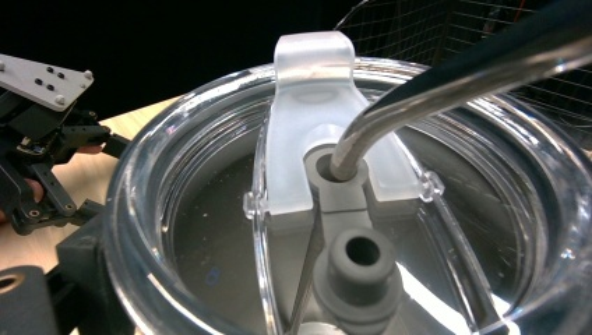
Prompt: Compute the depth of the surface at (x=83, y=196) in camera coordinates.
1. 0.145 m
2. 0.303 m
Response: 2

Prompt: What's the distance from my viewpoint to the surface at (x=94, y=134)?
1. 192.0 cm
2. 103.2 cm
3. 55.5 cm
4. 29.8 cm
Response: 4

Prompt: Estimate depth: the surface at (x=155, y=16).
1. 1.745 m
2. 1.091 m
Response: 2

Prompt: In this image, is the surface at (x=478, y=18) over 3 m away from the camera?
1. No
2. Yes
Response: 1

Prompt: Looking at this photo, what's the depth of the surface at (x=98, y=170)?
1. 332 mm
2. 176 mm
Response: 1

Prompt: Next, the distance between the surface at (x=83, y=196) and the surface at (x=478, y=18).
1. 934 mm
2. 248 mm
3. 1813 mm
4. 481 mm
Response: 3

